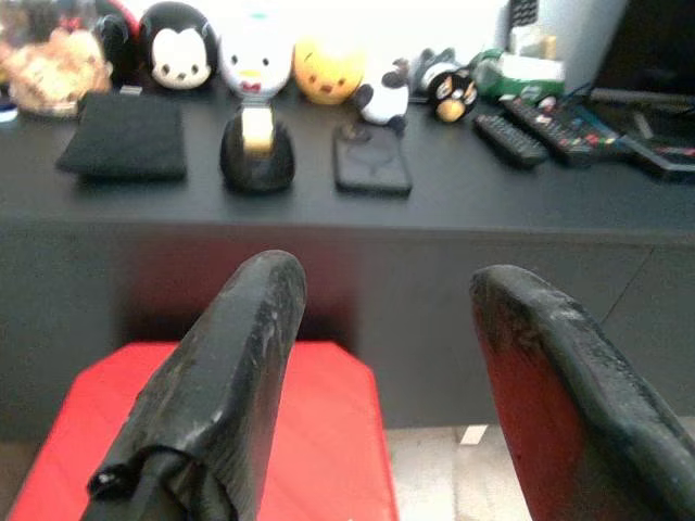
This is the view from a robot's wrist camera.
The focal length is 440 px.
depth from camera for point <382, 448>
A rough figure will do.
36 cm
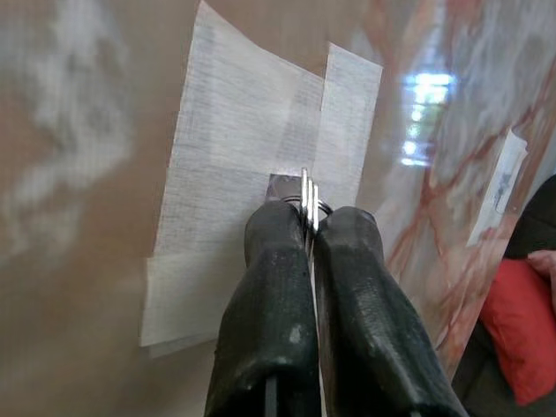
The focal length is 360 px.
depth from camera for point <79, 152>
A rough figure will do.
9 cm
